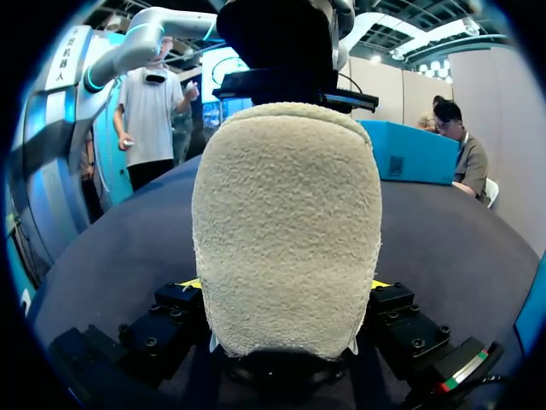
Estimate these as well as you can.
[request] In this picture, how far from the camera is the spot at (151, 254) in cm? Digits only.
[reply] 16.3
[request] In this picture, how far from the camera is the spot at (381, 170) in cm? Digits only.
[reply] 38.0
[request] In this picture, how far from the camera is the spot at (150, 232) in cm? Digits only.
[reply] 20.2
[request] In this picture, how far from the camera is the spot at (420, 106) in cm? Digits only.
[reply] 166.3
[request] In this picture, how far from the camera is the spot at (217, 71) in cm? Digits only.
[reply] 137.4
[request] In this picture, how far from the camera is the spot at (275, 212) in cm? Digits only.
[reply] 5.1
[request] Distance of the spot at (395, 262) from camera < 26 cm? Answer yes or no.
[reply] Yes.
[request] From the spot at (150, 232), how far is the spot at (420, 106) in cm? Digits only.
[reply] 293.8
